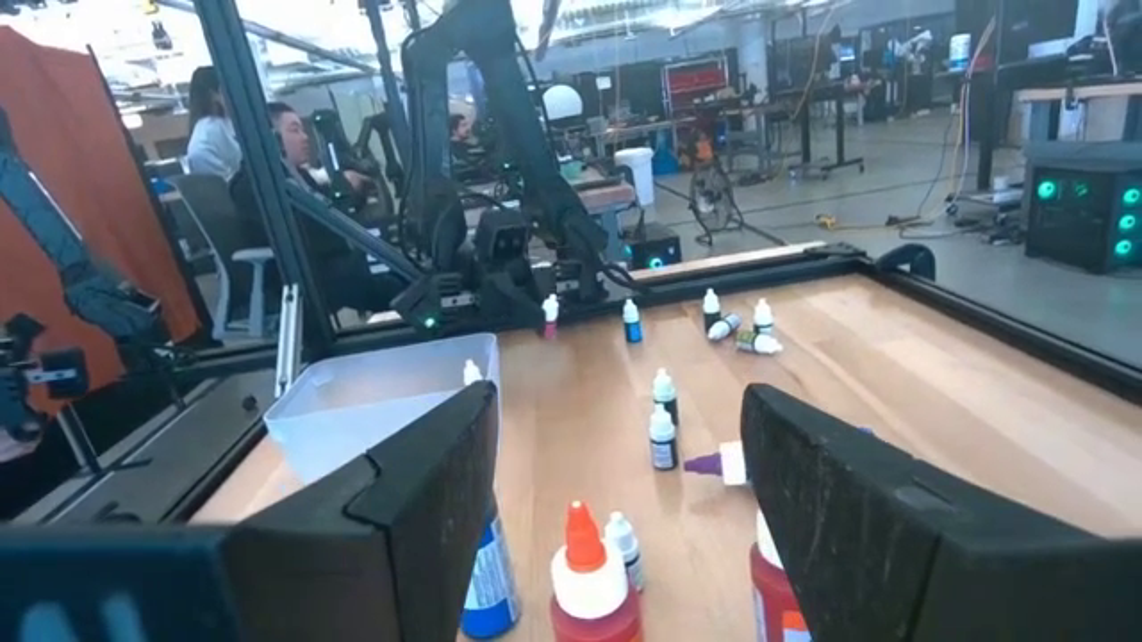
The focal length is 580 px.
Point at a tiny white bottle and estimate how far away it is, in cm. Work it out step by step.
Position in the image: (664, 436)
Edges: (661, 405), (665, 469)
Size in the image = sqrt((665 - 661)**2 + (469 - 405)**2) = 64 px
Physical size ~ 4.7 cm
Depth = focal length * physical size / size in the image = 580 * 4.7 / 64 = 42.6 cm
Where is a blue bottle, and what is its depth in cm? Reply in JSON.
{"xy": [489, 616], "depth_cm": 29.7}
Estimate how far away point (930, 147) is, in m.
4.353
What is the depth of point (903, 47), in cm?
431.1
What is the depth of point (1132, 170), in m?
2.596
